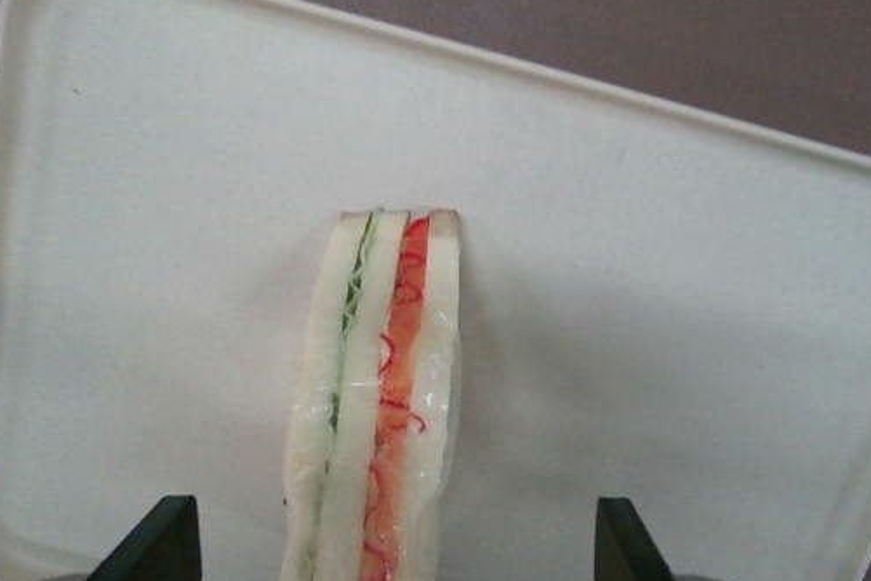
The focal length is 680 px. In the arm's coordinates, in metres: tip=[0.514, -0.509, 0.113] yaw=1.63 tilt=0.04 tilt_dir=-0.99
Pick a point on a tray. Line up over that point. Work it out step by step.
Tray: at (717, 324)
Where the gripper would land: (419, 429)
Offset right in the image ≈ 0.112 m
Offset up in the image ≈ 0.018 m
Image right, in the arm's axes = (cos(yaw), sin(yaw)) = (cos(1.63), sin(1.63)) = (-0.059, 0.998)
Image up, in the arm's axes = (-sin(yaw), cos(yaw)) = (-0.998, -0.059)
Move = offset right × image right + offset up × image up = 0.112 × (-0.059, 0.998) + 0.018 × (-0.998, -0.059) = (-0.025, 0.111) m
Goal = tip + move = (0.514, -0.509) + (-0.025, 0.111) = (0.489, -0.398) m
Length of the move = √((-0.025)² + 0.111²) = 0.114 m
Lined up before the move (within 0.02 m)? 0.114 ≥ 0.02, so no
